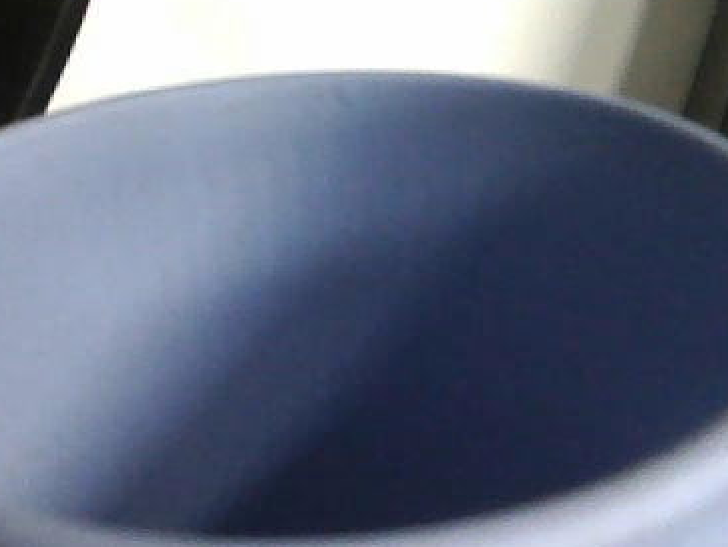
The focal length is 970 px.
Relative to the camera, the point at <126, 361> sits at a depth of 116 mm.
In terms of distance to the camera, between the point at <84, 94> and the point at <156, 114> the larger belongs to the point at <84, 94>.
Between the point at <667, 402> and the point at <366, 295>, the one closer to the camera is the point at <667, 402>.
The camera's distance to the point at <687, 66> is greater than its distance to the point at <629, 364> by 308 mm.
